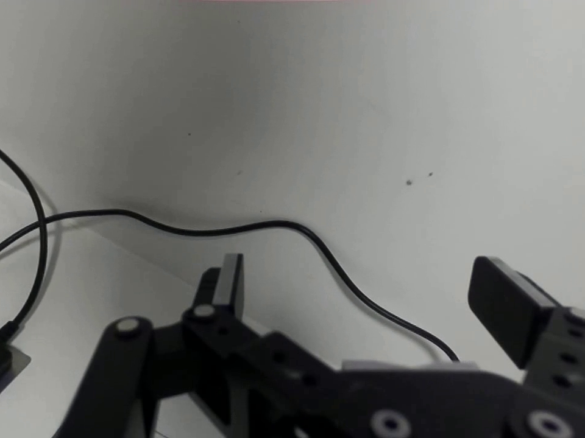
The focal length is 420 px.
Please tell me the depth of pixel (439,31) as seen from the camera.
approx. 298 mm

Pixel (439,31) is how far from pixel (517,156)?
approx. 113 mm

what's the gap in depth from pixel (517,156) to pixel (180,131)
approx. 66 mm

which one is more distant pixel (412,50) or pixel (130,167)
pixel (130,167)

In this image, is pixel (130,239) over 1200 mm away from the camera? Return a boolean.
false

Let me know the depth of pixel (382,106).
approx. 335 mm

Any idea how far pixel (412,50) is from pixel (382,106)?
approx. 46 mm

